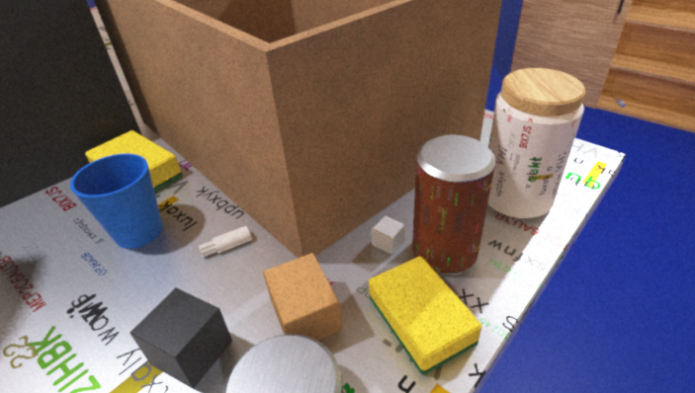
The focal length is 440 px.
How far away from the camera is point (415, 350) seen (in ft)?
1.130

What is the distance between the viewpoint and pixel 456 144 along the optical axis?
38.1 cm

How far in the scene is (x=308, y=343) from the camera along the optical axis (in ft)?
1.122

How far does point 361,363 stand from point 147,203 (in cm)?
26.8

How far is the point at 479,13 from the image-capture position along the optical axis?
0.458 meters

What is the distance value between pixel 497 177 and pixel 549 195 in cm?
5.6

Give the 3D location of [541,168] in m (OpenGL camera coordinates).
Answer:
(0.191, 0.028, -0.428)

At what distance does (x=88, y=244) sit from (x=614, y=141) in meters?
1.995

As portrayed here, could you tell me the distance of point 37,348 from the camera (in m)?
0.396

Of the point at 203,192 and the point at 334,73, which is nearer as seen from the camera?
the point at 334,73

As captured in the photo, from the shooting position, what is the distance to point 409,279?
391 millimetres

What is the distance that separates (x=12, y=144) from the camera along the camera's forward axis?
1.730 feet

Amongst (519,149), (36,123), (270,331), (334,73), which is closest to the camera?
(334,73)

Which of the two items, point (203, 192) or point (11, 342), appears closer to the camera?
point (11, 342)

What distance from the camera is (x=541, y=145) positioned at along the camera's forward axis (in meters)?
0.412

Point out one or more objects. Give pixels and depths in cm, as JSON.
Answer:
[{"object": "block", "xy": [388, 234], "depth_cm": 43.9}, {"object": "jar", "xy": [533, 139], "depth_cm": 41.0}, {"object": "plug", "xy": [225, 241], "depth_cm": 46.5}, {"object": "box", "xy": [304, 298], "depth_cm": 36.7}]

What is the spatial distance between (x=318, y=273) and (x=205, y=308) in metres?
0.095

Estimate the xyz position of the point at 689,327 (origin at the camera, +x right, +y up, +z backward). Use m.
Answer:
(0.932, -0.357, -1.177)
